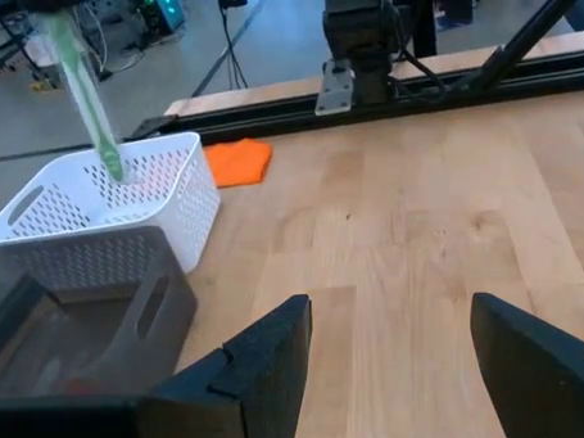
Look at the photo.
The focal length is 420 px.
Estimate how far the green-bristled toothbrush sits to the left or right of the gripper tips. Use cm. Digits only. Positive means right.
-19.0

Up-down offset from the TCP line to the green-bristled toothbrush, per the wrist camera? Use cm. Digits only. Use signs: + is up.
9.3

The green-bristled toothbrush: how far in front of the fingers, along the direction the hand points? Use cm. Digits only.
18.4

